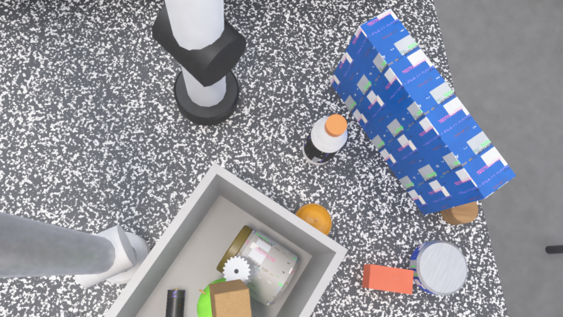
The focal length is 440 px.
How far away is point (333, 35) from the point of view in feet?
2.654

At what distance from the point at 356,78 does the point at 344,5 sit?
210 mm

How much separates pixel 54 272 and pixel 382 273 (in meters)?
0.470

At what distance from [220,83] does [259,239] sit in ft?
0.775

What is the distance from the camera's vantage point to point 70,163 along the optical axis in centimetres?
70.2

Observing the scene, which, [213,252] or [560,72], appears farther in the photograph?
[560,72]

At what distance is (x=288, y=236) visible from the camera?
2.204ft

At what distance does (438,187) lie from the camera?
0.652 metres

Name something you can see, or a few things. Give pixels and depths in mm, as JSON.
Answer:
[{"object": "can", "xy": [438, 267], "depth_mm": 692}, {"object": "block", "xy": [388, 278], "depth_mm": 678}, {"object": "cylinder", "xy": [460, 214], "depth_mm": 712}, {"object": "battery", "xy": [175, 302], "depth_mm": 643}]

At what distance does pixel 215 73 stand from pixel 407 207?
0.398 meters

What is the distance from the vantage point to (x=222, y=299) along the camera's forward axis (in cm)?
50.9

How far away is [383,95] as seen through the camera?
646mm

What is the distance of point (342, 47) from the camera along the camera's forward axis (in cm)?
80.5

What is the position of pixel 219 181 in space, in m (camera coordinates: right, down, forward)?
(-0.083, 0.031, 0.593)

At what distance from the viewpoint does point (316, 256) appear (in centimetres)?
66.5

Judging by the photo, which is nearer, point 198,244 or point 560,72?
point 198,244

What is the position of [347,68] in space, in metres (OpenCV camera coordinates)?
(0.104, -0.143, 0.699)

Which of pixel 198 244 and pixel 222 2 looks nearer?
pixel 222 2
